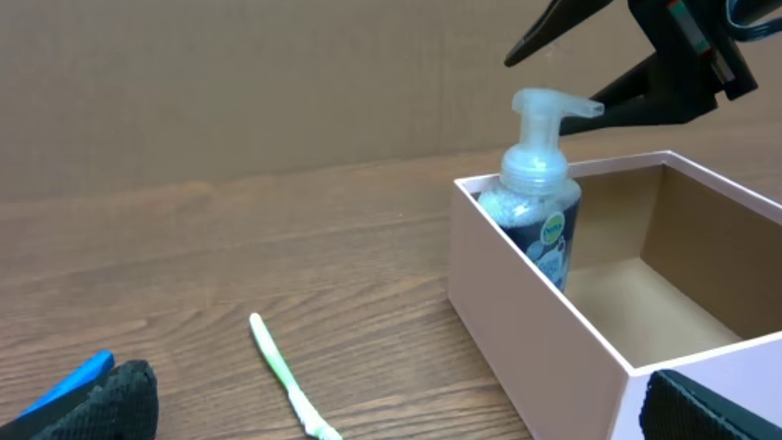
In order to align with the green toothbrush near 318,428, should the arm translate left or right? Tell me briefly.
Left, that's it.
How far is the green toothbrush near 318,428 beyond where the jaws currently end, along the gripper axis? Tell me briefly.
4.9 inches more.
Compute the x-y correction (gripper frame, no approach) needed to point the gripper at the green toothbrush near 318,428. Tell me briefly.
Move 1.9 inches to the left and 6.3 inches down.
